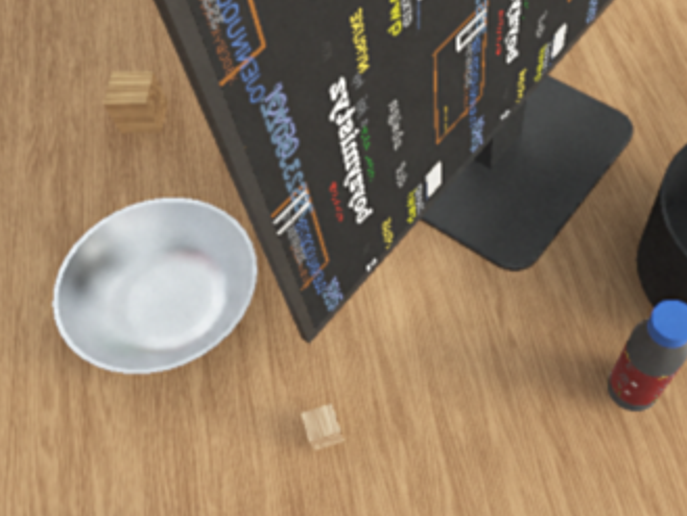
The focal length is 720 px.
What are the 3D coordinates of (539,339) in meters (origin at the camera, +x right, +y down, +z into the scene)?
(0.170, 0.070, 0.599)

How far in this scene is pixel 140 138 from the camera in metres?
0.777

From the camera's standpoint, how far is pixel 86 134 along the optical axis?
78.8 centimetres

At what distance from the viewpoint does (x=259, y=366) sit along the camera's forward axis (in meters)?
0.622

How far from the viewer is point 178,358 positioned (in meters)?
0.616

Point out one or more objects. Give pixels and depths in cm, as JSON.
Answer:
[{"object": "bottle", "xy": [652, 356], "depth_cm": 47.7}, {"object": "bowl", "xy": [155, 285], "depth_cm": 67.5}]

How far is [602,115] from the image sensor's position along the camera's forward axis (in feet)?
2.317

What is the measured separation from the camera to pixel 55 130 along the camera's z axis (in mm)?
797

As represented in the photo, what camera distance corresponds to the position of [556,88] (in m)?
0.732

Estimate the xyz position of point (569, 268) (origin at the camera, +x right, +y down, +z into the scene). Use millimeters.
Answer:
(205, 9, 632)

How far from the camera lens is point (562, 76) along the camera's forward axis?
29.66 inches

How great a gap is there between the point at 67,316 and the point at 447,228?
0.336 m
